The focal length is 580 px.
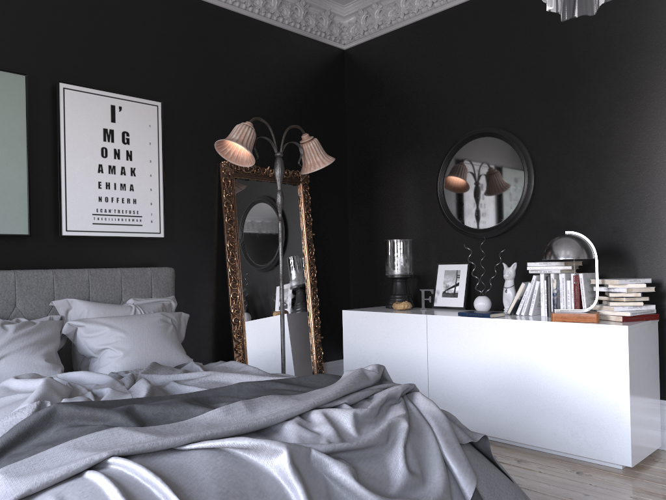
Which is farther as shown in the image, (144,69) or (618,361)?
(144,69)

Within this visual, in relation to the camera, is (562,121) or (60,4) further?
(562,121)

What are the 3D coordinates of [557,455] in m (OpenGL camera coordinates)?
(1.48, -1.28, -3.80)

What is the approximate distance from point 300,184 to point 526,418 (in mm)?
2880

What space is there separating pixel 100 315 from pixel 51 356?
0.58 meters

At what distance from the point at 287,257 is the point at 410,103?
1.84 m

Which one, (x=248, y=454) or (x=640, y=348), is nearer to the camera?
(x=248, y=454)

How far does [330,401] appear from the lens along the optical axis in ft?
8.00

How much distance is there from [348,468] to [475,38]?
4.06m

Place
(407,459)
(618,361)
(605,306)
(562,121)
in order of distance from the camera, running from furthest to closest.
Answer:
(562,121) > (605,306) > (618,361) > (407,459)

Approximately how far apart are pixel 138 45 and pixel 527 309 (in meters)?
3.55

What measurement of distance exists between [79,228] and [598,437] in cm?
369

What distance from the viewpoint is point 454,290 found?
16.3 feet

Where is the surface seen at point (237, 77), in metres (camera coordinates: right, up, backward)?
(-0.84, 1.61, -5.05)

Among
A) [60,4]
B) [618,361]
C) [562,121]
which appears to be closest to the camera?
[618,361]

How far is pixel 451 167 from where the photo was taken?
504cm

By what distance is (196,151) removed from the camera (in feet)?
15.6

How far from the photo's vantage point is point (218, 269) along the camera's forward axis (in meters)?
4.88

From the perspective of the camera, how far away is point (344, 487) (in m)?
2.00

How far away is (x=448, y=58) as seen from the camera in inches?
200

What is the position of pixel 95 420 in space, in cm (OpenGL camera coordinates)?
(-84, -56, -205)

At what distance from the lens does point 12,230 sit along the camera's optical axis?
3737 mm

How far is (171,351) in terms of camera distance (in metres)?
3.68
